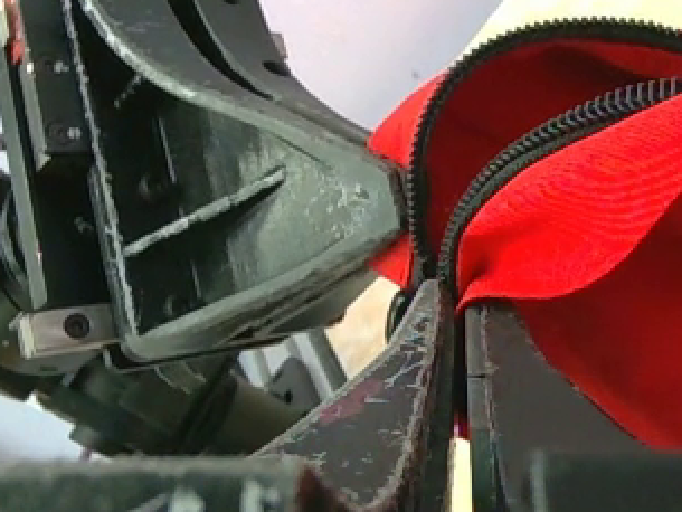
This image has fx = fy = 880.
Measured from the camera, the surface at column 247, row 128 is 19 centimeters away.
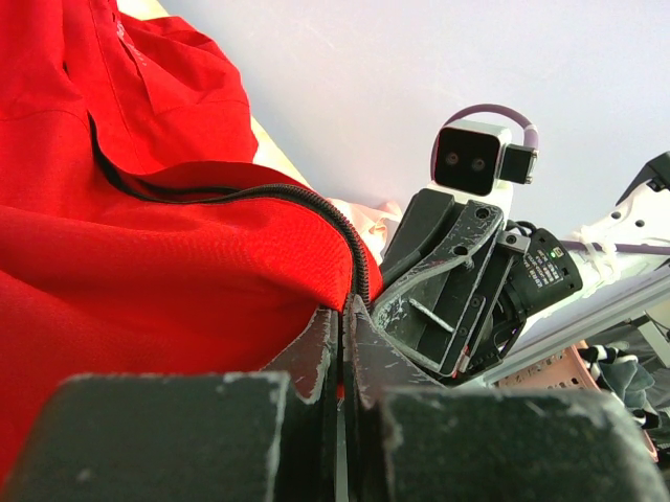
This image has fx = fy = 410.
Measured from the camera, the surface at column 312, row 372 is 8 centimeters away.
